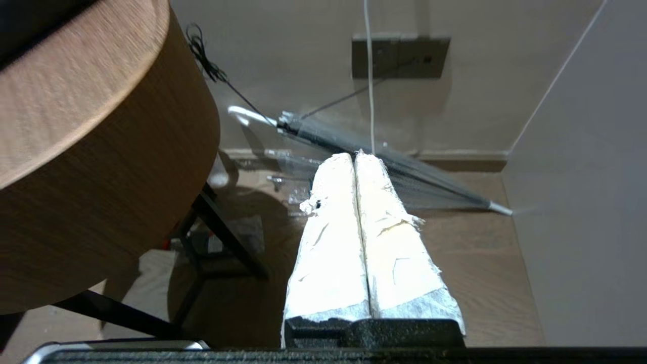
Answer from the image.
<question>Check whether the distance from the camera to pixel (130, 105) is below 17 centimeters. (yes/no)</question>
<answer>No.</answer>
